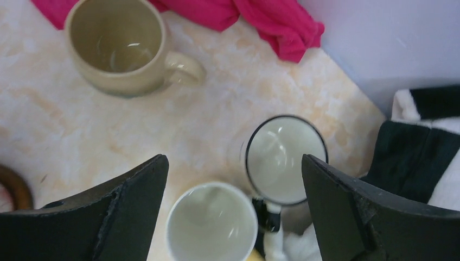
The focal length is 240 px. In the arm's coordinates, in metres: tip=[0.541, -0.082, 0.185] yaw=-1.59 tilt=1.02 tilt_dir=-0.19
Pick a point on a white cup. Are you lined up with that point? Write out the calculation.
White cup: pixel (211, 223)
Spot straight below the gripper: (201, 161)
Error right in the image ≈ 0.013 m
Error up in the image ≈ -0.078 m
Image right, in the arm's axes = (cos(yaw), sin(yaw)) = (cos(-1.59), sin(-1.59)) = (-0.019, -1.000)
Image up, in the arm's axes = (-sin(yaw), cos(yaw)) = (1.000, -0.019)
Move = error right × image right + error up × image up = 0.013 × (-0.019, -1.000) + (-0.078) × (1.000, -0.019) = (-0.078, -0.012) m
Target = tip + move = (0.541, -0.082) + (-0.078, -0.012) = (0.463, -0.094) m
Distance to move = √((-0.078)² + (-0.012)²) = 0.079 m
Lined up (within 0.02 m)? 0.079 ≥ 0.02, so no
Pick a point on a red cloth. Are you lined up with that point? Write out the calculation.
Red cloth: pixel (285, 24)
Spot straight below the gripper: (201, 161)
Error right in the image ≈ 0.096 m
Error up in the image ≈ 0.171 m
Image right, in the arm's axes = (cos(yaw), sin(yaw)) = (cos(-1.59), sin(-1.59)) = (-0.019, -1.000)
Image up, in the arm's axes = (-sin(yaw), cos(yaw)) = (1.000, -0.019)
Move = error right × image right + error up × image up = 0.096 × (-0.019, -1.000) + 0.171 × (1.000, -0.019) = (0.169, -0.099) m
Target = tip + move = (0.541, -0.082) + (0.169, -0.099) = (0.710, -0.181) m
Distance to move = √(0.169² + (-0.099)²) = 0.196 m
Lined up (within 0.02 m)? 0.196 ≥ 0.02, so no
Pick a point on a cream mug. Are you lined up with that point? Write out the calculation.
Cream mug: pixel (127, 61)
Spot straight below the gripper: (201, 161)
Error right in the image ≈ -0.096 m
Error up in the image ≈ 0.125 m
Image right, in the arm's axes = (cos(yaw), sin(yaw)) = (cos(-1.59), sin(-1.59)) = (-0.019, -1.000)
Image up, in the arm's axes = (-sin(yaw), cos(yaw)) = (1.000, -0.019)
Move = error right × image right + error up × image up = -0.096 × (-0.019, -1.000) + 0.125 × (1.000, -0.019) = (0.127, 0.094) m
Target = tip + move = (0.541, -0.082) + (0.127, 0.094) = (0.668, 0.012) m
Distance to move = √(0.127² + 0.094²) = 0.158 m
Lined up (within 0.02 m)? 0.158 ≥ 0.02, so no
